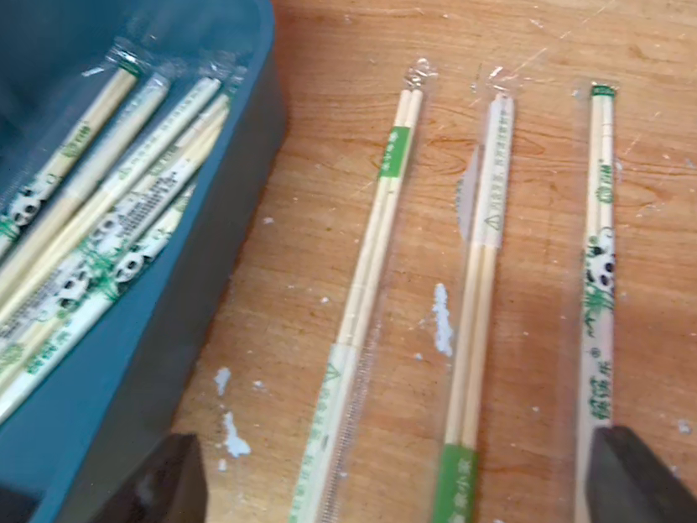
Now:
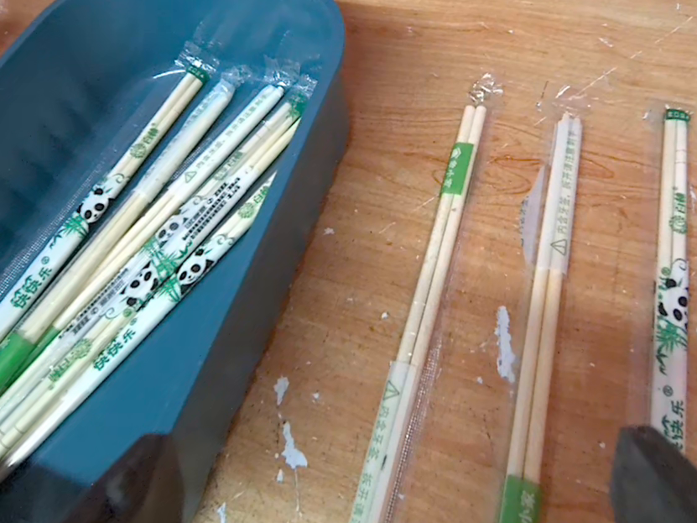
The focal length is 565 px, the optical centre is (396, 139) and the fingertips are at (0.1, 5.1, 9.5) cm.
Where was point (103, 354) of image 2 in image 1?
[36, 358]
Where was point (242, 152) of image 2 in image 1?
[178, 146]
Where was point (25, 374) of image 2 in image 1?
out of view
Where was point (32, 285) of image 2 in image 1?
out of view
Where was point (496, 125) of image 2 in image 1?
[432, 108]
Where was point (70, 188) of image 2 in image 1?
out of view
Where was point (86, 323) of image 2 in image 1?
[18, 328]
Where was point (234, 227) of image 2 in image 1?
[170, 222]
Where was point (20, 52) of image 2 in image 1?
out of view
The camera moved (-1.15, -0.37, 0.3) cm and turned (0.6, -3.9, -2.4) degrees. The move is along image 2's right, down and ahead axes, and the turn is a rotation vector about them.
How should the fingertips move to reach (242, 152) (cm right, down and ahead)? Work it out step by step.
Match in image 1: (178, 146)
Lens distortion: small
With the camera's turn undone = (178, 146) rotated by (-0.6, 3.9, 2.4) degrees = (221, 144)
Shift in x = 221 - 242 = -21 px
Pixels from centre = 221 - 396 = -175 px
Depth = (focal length * move right - pixels from centre * move ahead) / shift = (565 * (-1.15) - (-175) * 0.3) / (-21) = (-649.75 - (-52.5)) / (-21) = -597.25 / (-21) = 28.4 cm
Right of the camera = (x - centre x) * depth / focal length = (242 - 396) * 28.4 / 565 = -7.7 cm
Down from the camera = (y - centre y) * depth / focal length = (152 - 139) * 28.4 / 565 = 0.7 cm
From the fingertips = (right, down, depth) - fingertips = (-7.7, 0.7, 28.4) - (0.1, 5.1, 9.5) = (-7.8, -4.4, 18.9) cm
If I closed now, would that point be between the fingertips? no
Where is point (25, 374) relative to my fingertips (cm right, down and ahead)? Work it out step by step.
Match in image 1: out of view, so can't triangulate
Estimated depth ~ 23.7 cm
Right of the camera ~ -15.6 cm
Down from the camera ~ 9.2 cm
From the fingertips = (right, down, depth) - fingertips = (-15.6, 9.2, 23.7) - (0.1, 5.1, 9.5) = (-15.7, 4.1, 14.2) cm
If I closed now, would that point be between the fingertips? no
